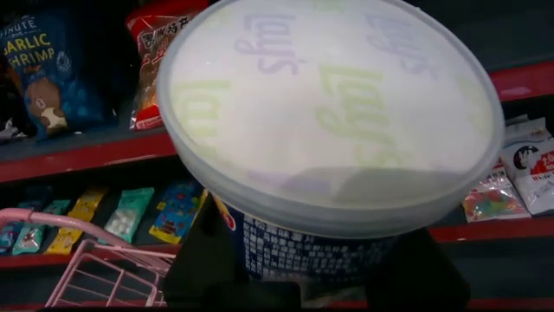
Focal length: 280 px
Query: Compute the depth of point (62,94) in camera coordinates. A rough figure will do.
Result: roughly 55 centimeters
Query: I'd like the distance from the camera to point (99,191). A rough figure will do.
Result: roughly 109 centimeters
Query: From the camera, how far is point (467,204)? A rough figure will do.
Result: roughly 65 centimeters
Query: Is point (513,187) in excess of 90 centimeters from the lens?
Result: no
